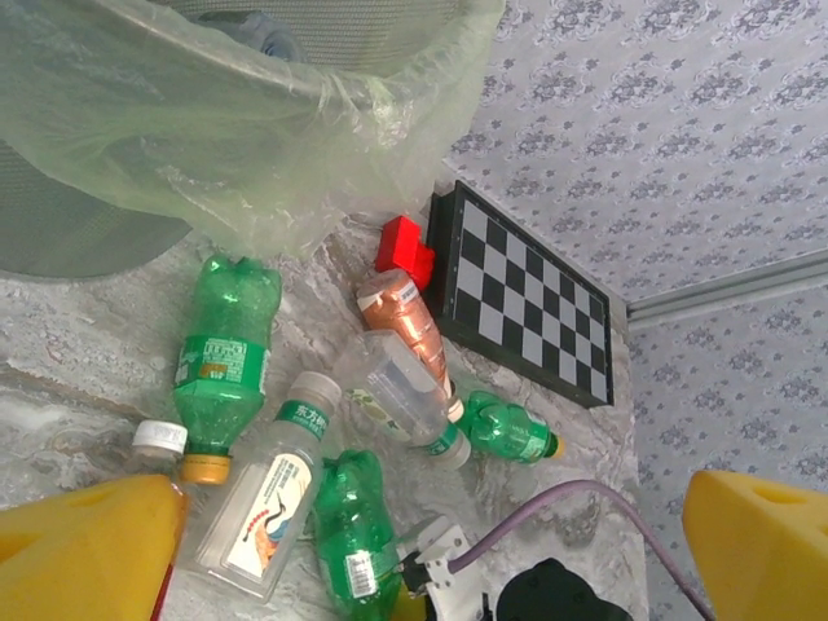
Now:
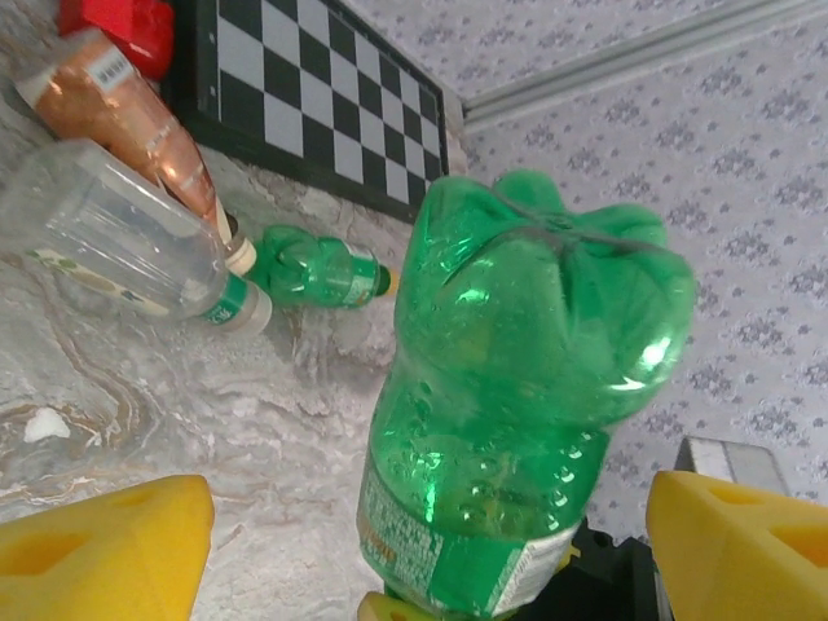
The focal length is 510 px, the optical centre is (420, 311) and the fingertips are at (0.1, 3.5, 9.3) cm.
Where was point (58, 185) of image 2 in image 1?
[376, 354]
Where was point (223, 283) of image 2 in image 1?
[444, 426]
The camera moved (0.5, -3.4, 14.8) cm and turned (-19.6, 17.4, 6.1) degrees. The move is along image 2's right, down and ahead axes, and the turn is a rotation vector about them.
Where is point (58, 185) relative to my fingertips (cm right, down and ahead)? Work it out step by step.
Same point in image 1: (376, 354)
Lens distortion: small
Corrected for the turn = (376, 354) rotated by (19.6, -17.4, -6.1) degrees = (201, 186)
Shift in x = 201 - 58 = 143 px
Pixels from centre = 201 - 420 = -219 px
Depth = (focal length * move right - pixels from centre * move ahead) / shift = (510 * 0.5 - (-219) * 14.8) / 143 = (255 - (-3241.2)) / 143 = 3496.2 / 143 = 24.4 cm
Right of the camera ~ -17.5 cm
Down from the camera ~ -6.1 cm
From the fingertips = (right, down, depth) - fingertips = (-17.5, -6.1, 24.4) - (0.1, 3.5, 9.3) = (-17.6, -9.6, 15.1) cm
If I closed now, would that point be between the fingertips? no
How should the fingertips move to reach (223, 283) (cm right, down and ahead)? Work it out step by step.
Same point in image 1: (444, 426)
Lens distortion: small
Corrected for the turn = (444, 426) rotated by (19.6, -17.4, -6.1) degrees = (289, 254)
Shift in x = 289 - 223 = 66 px
Pixels from centre = 289 - 420 = -131 px
Depth = (focal length * move right - pixels from centre * move ahead) / shift = (510 * 0.5 - (-131) * 14.8) / 66 = (255 - (-1938.8)) / 66 = 2193.8 / 66 = 33.2 cm
Right of the camera = (x - centre x) * depth / focal length = (223 - 420) * 33.2 / 510 = -12.8 cm
Down from the camera = (y - centre y) * depth / focal length = (283 - 311) * 33.2 / 510 = -1.8 cm
From the fingertips = (right, down, depth) - fingertips = (-12.8, -1.8, 33.2) - (0.1, 3.5, 9.3) = (-12.9, -5.3, 23.9) cm
If I closed now, would that point be between the fingertips? no
